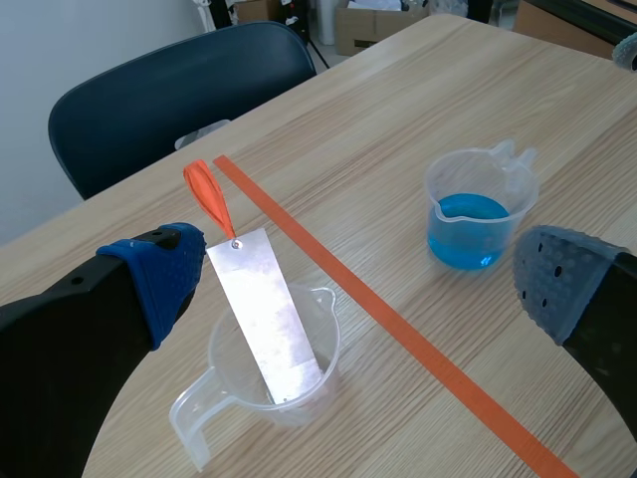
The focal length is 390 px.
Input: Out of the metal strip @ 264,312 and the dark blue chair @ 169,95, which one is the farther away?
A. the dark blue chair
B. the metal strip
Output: A
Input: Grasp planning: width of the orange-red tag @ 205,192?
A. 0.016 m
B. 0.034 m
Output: A
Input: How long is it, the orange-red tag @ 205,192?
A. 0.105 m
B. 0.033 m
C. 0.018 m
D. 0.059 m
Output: D
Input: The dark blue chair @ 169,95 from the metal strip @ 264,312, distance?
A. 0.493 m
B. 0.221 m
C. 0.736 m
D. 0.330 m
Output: A
